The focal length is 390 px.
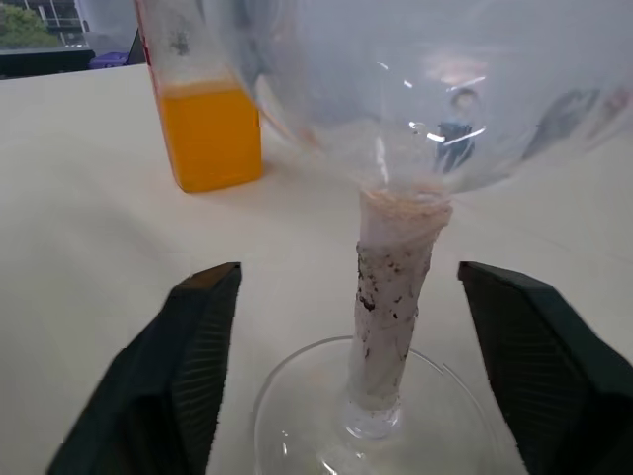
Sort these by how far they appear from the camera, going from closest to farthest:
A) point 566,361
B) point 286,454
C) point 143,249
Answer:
point 566,361, point 286,454, point 143,249

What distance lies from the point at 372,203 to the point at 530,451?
0.054 meters

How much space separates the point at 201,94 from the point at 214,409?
0.227 m

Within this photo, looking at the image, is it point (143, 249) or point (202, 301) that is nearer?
point (202, 301)

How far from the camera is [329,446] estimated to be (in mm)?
127

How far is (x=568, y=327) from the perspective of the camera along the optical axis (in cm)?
6.7

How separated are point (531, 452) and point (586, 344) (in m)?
0.022

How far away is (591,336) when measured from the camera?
0.213 feet

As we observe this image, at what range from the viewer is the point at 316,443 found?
0.128 metres

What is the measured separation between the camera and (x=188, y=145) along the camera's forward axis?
27.0cm

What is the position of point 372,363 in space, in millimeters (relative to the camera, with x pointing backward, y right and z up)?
(-103, 16, -33)

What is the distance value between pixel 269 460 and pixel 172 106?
0.218m

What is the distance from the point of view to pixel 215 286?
3.14 inches

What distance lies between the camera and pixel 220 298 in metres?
0.080

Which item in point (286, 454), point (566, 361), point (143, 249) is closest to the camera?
point (566, 361)

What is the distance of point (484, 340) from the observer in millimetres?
85

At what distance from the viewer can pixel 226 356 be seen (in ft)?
0.276

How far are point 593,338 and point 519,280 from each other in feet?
0.056

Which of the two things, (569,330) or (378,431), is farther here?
(378,431)

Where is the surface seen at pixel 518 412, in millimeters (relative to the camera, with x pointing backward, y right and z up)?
(-73, 39, -33)

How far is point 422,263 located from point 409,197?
17mm

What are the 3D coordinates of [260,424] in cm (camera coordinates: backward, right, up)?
(-13.3, -1.8, -6.4)
